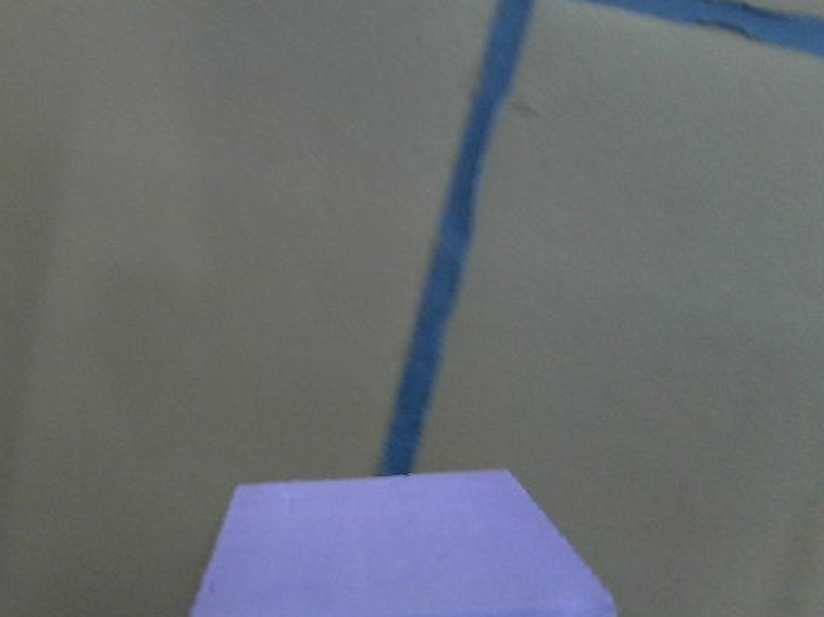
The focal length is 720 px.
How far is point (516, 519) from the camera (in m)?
0.117
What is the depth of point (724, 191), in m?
0.205
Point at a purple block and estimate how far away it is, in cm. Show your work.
Pixel: (419, 572)
Endpoints: (207, 570), (590, 570)
Apparent size = 590 − 207 = 383 px
Physical size ≈ 5.3 cm
Depth = focal length × physical size / apparent size = 720 × 5.3 / 383 = 10.0 cm
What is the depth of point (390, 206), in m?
0.211
